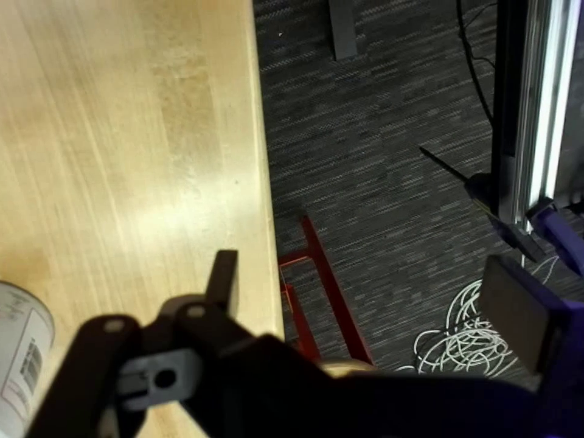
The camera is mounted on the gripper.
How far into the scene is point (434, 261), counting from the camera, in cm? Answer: 172.5 centimeters.
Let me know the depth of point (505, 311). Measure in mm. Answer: 146 millimeters.
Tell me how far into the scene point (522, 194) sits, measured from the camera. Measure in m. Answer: 0.430 meters.
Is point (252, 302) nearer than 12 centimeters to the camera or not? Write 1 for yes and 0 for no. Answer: 0
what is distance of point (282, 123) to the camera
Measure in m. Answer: 1.314 meters.
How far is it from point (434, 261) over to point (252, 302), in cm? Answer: 154.6 centimeters.
